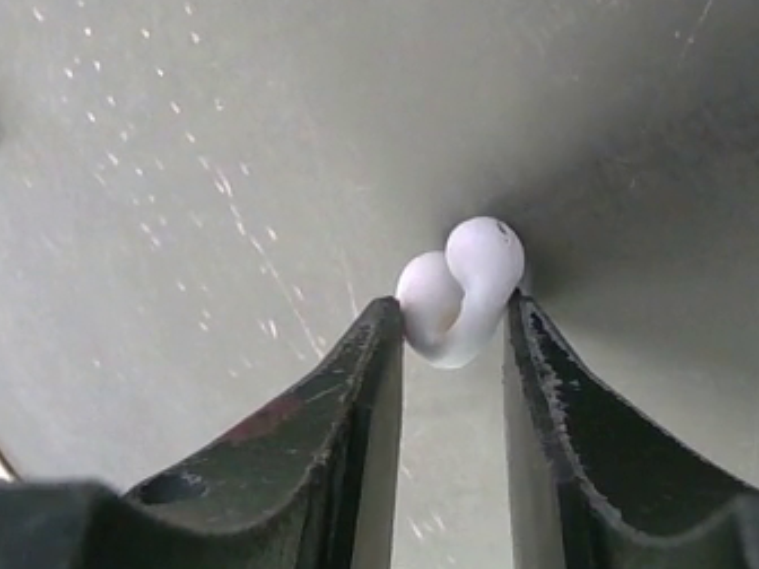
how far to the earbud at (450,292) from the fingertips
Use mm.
That's about 4 mm.
